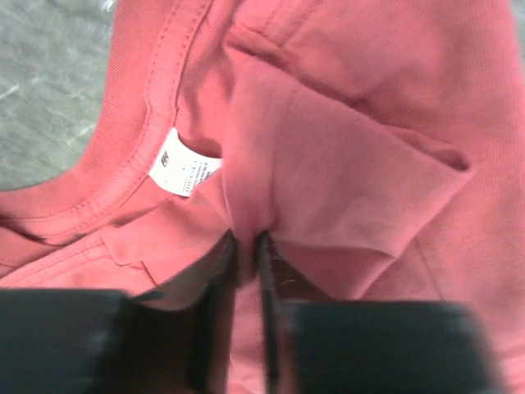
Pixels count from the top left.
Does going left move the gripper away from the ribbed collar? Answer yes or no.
No
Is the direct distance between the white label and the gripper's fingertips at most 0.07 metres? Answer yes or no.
Yes
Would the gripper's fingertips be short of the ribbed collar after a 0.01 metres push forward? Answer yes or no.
Yes
